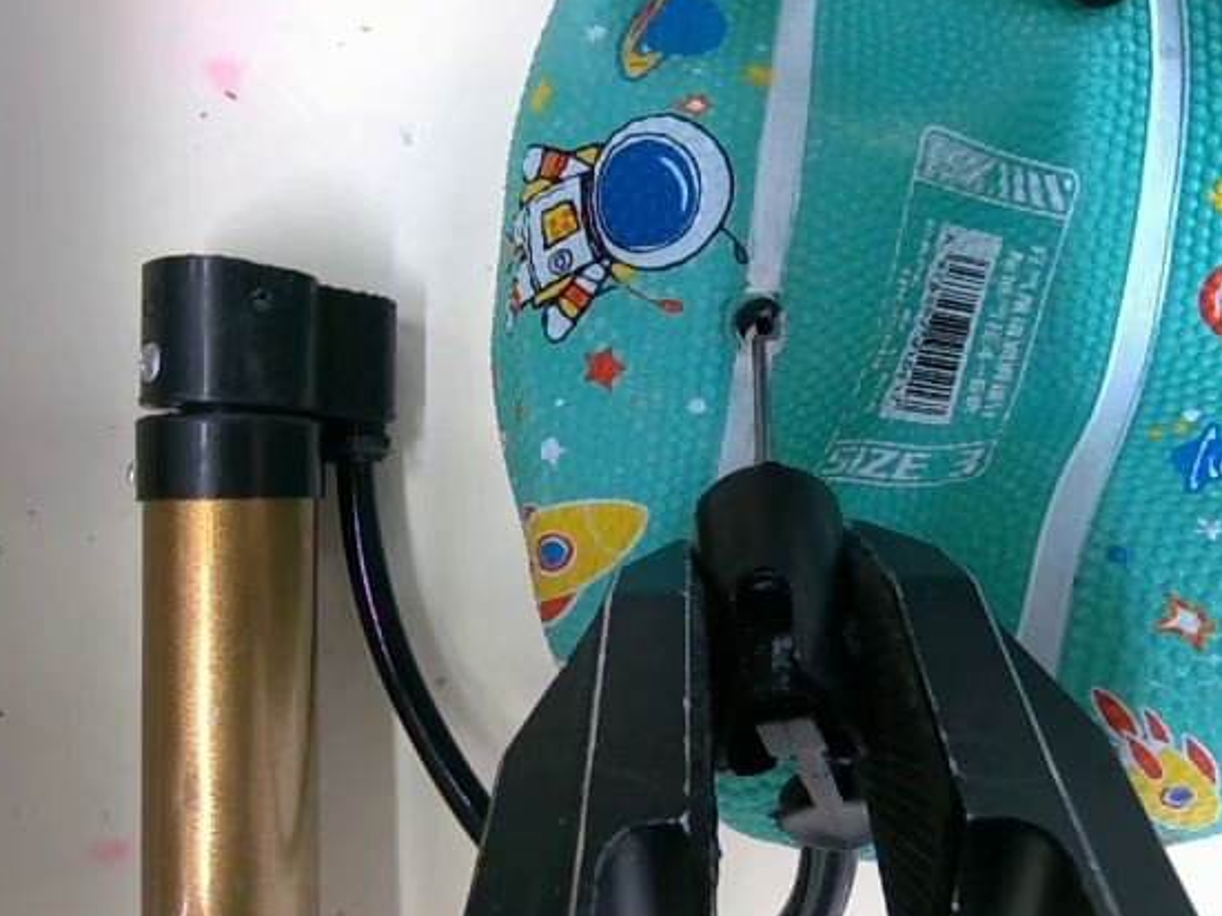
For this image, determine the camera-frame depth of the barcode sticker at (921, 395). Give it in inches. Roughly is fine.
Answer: 5 in
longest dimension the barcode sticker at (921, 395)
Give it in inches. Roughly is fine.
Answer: 1 in
